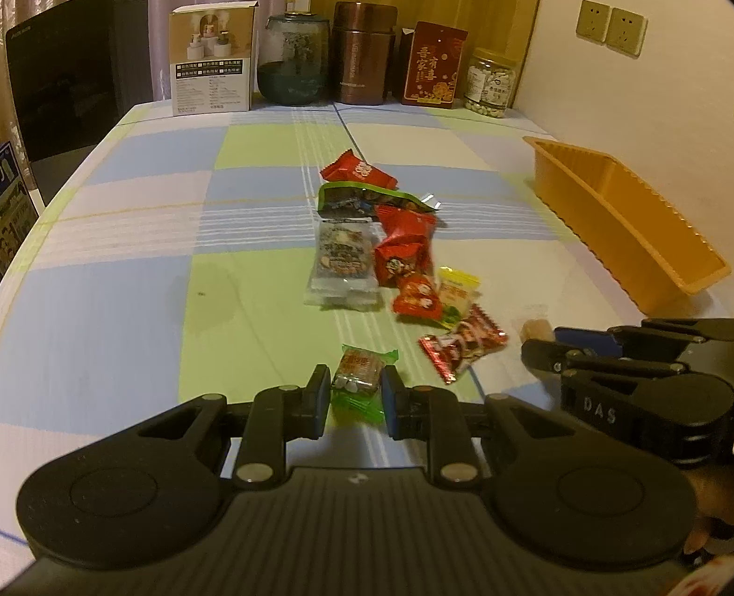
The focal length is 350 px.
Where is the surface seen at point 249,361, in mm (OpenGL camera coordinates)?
(-68, -38, -194)

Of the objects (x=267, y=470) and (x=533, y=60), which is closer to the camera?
(x=267, y=470)

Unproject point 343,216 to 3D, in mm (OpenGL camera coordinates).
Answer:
(-21, 72, -306)

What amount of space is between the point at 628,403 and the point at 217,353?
210 mm

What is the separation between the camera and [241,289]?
0.756 ft

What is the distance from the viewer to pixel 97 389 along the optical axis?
15.8 centimetres

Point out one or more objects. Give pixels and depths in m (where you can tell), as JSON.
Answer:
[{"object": "red packet", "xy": [435, 65], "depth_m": 0.530}, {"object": "green-wrapped snack", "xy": [358, 372], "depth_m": 0.158}, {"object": "clear jar", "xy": [491, 84]}, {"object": "dark chair", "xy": [63, 86]}, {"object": "white box", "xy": [212, 63], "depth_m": 0.407}, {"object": "brown canister", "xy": [362, 53], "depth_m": 0.486}]

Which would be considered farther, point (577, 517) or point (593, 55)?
point (593, 55)

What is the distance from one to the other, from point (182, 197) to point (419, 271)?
0.237 meters

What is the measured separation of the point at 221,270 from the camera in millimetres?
240

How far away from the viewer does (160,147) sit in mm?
374

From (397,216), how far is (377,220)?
4.0 centimetres

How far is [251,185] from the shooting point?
32.6cm

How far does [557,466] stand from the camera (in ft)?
0.189

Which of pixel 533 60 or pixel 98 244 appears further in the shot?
pixel 533 60

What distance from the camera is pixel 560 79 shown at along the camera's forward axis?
0.553m

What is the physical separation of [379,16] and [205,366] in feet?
1.912

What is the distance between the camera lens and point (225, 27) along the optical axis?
369mm
